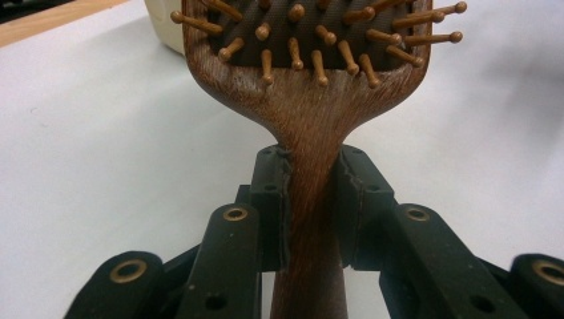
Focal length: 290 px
distance from the point at (377, 289) to the brush handle @ (310, 200), in centimeters? Answer in JSON. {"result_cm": 9.1}
What depth would a depth sensor at the camera report for the brush handle @ (310, 200), in centimeters? Answer in JSON. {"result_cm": 9.2}
what is distance between the point at (281, 134) and the point at (13, 176)
Use centimeters. Answer in JSON. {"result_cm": 19.8}
quick q: the point at (514, 184) under 13 cm from the cam? Answer in JSON. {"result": false}
Depth comparison between the point at (196, 189) and the point at (456, 47): which is farther? Answer in JSON. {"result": "point at (456, 47)"}
whether the point at (13, 176) is farther from the viewer than the point at (281, 134)
Answer in JSON. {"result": true}
